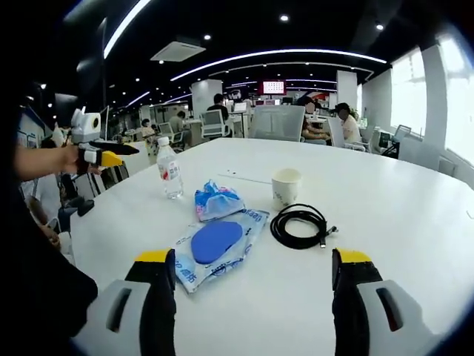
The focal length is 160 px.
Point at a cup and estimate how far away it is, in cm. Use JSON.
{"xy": [286, 179], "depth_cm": 35.6}
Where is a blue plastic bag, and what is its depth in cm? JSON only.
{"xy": [218, 202], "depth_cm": 32.2}
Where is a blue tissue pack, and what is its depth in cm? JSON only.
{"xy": [212, 248], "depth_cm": 25.9}
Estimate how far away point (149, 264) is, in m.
0.071
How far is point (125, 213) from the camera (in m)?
0.366
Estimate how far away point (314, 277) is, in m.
0.203
